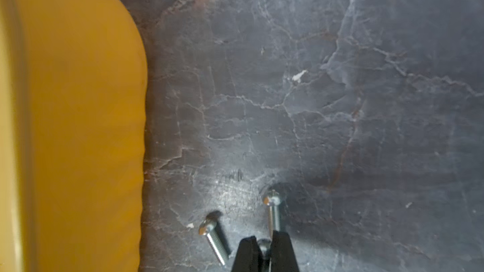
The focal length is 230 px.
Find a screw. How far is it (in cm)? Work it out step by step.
Pixel: (206, 228)
Opposite edges: (205, 219), (220, 262)
Apparent size = sqrt((220 - 205)^2 + (262 - 219)^2) = 46 px
True size: about 2.3 cm
Distance = focal length * true size / apparent size = 230 * 2.3 / 46 = 11.5 cm
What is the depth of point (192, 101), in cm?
11.2
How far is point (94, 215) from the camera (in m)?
0.086
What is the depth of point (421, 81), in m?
0.092
